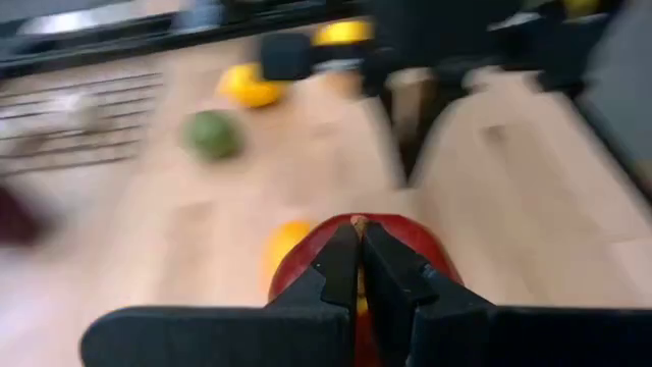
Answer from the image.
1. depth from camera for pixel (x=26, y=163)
about 40.0 centimetres
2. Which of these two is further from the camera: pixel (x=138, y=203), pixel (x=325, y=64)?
pixel (x=138, y=203)
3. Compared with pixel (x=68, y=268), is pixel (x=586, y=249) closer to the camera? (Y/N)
Y
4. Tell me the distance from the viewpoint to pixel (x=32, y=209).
about 32.7 centimetres
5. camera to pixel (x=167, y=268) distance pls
about 29.6 centimetres
